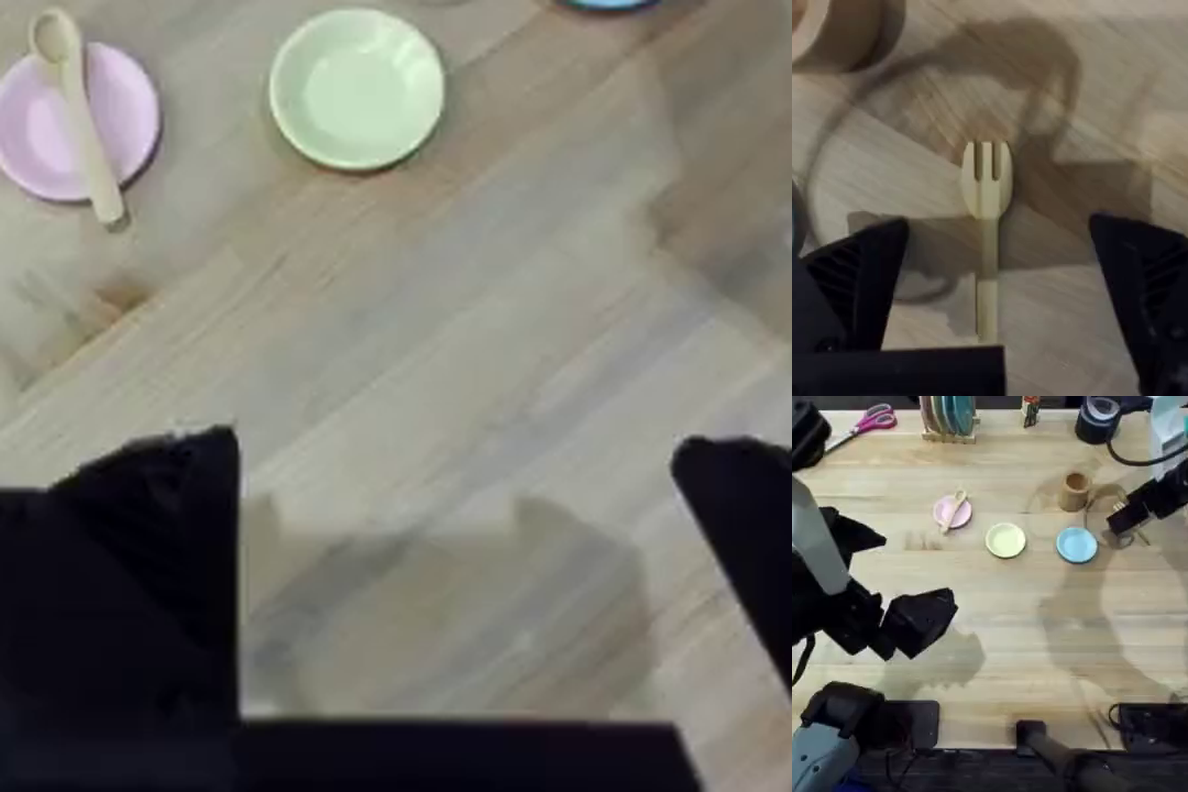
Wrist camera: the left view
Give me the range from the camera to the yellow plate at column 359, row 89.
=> 0.45 m.
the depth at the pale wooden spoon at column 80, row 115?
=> 0.43 m.
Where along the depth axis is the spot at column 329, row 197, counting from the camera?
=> 0.44 m.
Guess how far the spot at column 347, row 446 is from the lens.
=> 0.42 m.
